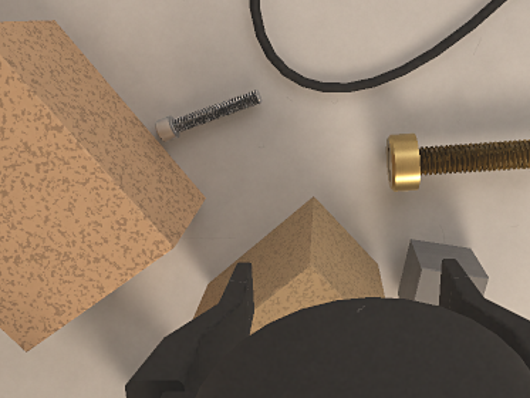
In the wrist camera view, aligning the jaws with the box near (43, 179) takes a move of 12.7cm left and 2.2cm up.
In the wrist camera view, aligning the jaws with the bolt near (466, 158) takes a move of 6.7cm right and 1.8cm up.
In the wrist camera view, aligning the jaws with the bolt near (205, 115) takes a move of 6.8cm left and 3.8cm up.
